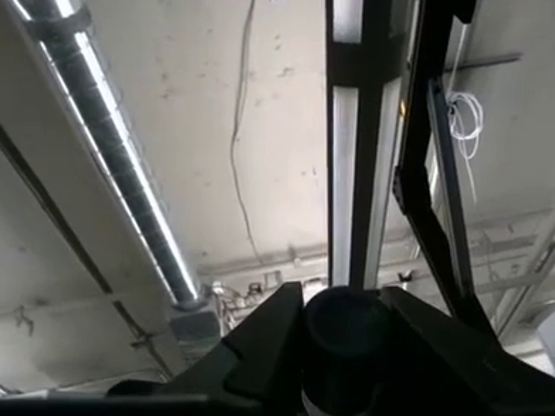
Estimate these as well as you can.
The cap at (x=341, y=335): more than 0.19 m from the lens or not? Answer yes or no. no
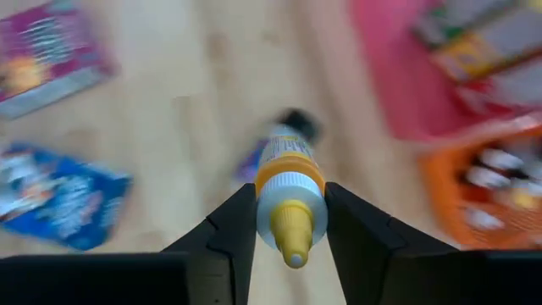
Point (x=96, y=48): more than 0.5 m from the lens or not? Answer yes or no. no
